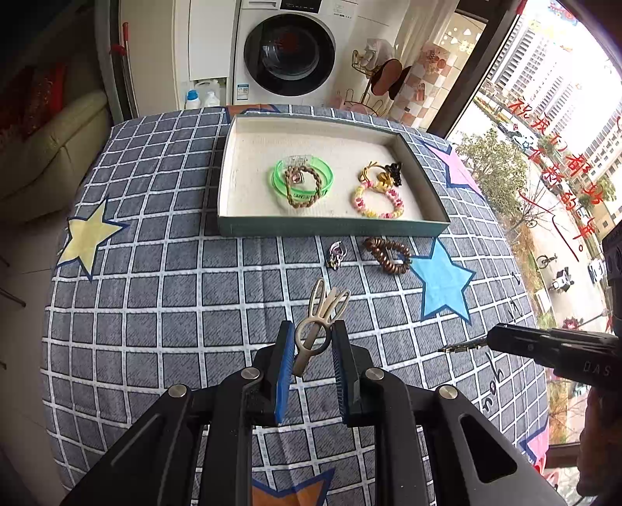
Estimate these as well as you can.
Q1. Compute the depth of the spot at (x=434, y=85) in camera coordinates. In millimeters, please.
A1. approx. 745 mm

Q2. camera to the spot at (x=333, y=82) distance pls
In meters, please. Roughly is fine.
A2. approx. 1.14 m

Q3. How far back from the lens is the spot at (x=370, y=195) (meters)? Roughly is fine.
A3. approx. 0.32 m

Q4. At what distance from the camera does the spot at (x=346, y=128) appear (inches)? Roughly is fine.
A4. approx. 14 in

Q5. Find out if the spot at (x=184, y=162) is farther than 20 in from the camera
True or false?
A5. false

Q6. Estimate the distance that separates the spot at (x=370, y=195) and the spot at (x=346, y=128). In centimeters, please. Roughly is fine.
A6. approx. 15 cm

